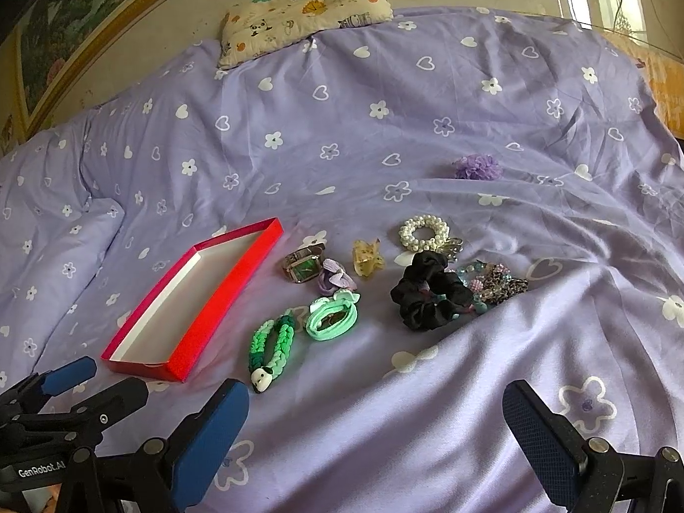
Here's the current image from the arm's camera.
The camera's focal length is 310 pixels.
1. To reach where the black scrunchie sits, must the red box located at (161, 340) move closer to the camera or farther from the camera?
closer
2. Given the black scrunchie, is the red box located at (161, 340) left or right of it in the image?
left
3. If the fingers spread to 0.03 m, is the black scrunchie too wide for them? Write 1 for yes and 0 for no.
1
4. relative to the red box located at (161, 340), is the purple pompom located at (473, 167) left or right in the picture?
right
